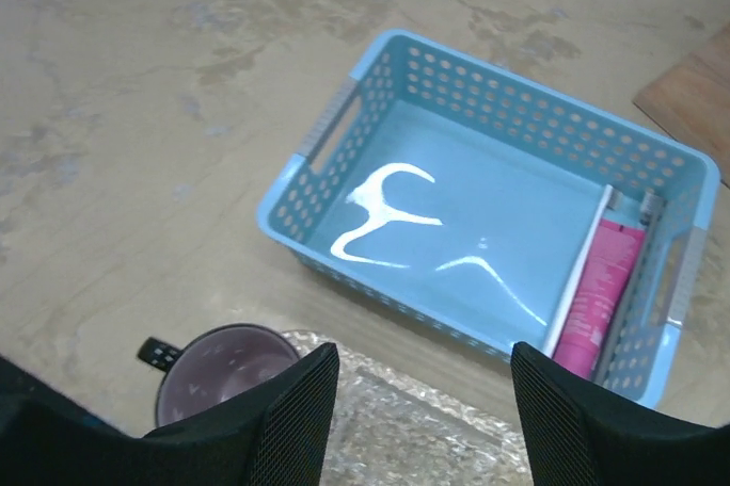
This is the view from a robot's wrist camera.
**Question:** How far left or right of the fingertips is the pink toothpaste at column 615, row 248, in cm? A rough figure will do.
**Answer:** 16 cm to the right, roughly.

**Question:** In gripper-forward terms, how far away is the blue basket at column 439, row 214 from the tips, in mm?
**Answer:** 239 mm from the fingertips.

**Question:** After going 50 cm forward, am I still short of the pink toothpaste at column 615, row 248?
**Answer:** no

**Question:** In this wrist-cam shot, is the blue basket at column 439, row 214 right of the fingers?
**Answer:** yes

